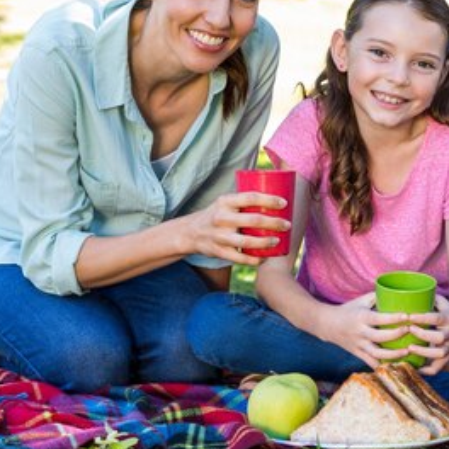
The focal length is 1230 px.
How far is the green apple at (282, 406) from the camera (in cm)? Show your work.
Edge pixels: (246, 406), (319, 406)
Real size ≈ 19.7 cm
Size in pixels = 319 - 246 = 73 px
Depth = focal length × real size / size in pixels = 1230 × 19.7 / 73 = 331.9 cm
